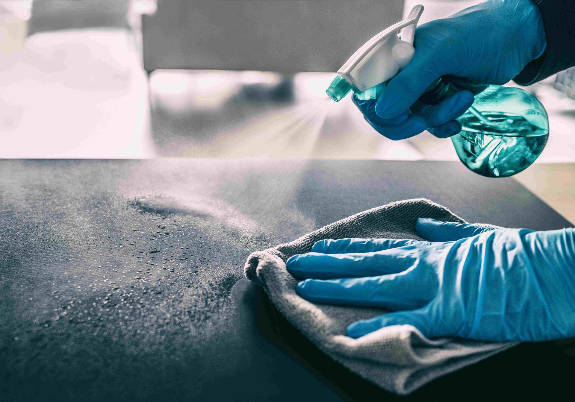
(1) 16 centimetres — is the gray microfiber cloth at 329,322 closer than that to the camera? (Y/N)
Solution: N
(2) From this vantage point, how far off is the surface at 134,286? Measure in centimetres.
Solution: ~44.1 centimetres
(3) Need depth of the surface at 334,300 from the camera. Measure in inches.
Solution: ~16.3 inches
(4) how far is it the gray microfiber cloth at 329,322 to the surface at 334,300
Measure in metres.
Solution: ~0.023 metres
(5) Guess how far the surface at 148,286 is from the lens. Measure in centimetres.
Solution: ~44.2 centimetres
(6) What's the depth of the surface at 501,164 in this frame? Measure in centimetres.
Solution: ~53.2 centimetres
